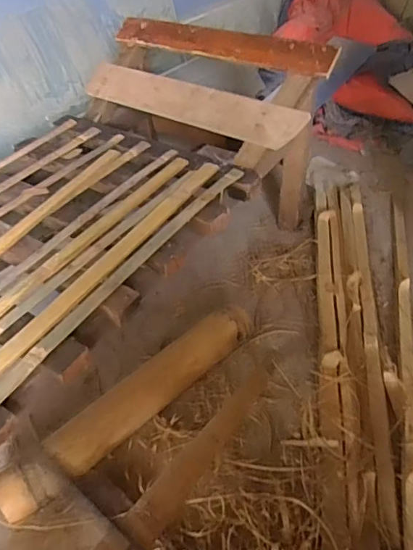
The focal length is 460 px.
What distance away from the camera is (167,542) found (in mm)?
772

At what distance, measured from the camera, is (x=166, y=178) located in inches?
39.48

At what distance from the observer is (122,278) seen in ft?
2.64

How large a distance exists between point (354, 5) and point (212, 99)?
1.31 m

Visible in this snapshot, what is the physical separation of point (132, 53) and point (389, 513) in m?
1.24

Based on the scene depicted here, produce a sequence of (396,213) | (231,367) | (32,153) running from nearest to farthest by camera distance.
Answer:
(231,367)
(32,153)
(396,213)

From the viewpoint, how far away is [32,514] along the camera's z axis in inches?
32.11

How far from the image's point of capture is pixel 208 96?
112.0cm

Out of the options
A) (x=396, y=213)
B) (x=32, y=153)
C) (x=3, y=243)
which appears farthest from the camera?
(x=396, y=213)

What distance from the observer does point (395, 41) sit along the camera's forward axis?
1.95 meters

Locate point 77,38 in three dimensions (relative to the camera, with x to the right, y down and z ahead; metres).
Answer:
(-0.407, -0.745, 1.428)

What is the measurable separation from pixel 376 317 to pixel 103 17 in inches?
49.74

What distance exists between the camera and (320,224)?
1322 millimetres

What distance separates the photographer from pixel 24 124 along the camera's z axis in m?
1.41

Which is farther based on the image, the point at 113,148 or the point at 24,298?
the point at 113,148

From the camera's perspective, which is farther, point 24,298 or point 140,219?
point 140,219

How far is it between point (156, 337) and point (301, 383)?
360 millimetres

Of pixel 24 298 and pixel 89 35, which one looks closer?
pixel 24 298

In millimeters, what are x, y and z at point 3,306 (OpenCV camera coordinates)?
(-338, 52, 777)

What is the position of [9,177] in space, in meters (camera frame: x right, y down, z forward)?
(-0.458, -0.227, 1.066)

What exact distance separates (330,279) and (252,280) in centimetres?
19.9

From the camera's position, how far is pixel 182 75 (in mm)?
1801

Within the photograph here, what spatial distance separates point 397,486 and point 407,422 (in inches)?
5.15
